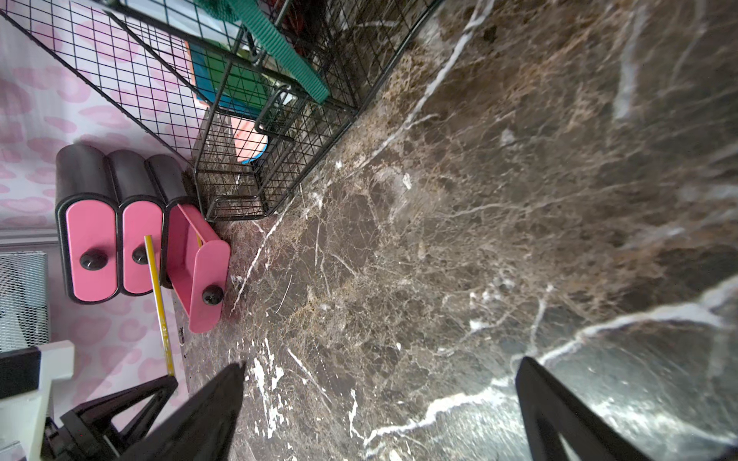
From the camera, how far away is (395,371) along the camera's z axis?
8.21 inches

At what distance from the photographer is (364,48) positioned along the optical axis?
0.21m

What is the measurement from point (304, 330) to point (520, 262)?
232 millimetres

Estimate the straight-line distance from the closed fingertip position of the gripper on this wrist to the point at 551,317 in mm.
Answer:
102

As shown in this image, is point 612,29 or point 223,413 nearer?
point 223,413

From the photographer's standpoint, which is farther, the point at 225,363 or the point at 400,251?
the point at 225,363

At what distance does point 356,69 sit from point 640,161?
0.19 meters

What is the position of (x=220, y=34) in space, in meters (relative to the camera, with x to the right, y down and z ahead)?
(-0.087, -0.111, 0.156)

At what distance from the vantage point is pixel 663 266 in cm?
10.9

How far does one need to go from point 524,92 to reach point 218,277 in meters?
0.47

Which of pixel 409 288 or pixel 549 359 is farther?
pixel 409 288

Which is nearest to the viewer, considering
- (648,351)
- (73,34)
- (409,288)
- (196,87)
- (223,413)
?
(223,413)

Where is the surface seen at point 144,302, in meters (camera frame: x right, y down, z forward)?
(-0.618, 0.185, 0.724)

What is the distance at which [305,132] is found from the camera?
10.63 inches

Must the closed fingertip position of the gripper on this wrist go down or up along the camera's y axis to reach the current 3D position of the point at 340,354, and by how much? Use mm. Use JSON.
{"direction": "down", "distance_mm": 62}

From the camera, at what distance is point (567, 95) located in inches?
5.00

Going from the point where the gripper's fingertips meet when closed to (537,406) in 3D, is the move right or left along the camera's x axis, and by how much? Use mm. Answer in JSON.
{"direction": "right", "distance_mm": 46}

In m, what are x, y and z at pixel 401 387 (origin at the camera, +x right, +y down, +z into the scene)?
(0.029, 0.115, 0.205)

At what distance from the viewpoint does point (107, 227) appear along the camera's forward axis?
0.40 meters

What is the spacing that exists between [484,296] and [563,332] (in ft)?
0.13

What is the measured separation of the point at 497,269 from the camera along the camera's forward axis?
15.3 cm

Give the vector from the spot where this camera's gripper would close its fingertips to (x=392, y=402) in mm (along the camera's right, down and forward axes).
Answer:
(17, 80, 118)

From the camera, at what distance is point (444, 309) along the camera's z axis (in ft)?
0.58

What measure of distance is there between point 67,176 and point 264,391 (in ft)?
1.41

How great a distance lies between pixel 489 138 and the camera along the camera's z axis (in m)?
0.15

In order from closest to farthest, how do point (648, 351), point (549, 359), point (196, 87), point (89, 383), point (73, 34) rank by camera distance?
point (648, 351) < point (549, 359) < point (196, 87) < point (73, 34) < point (89, 383)

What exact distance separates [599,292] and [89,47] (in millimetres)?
620
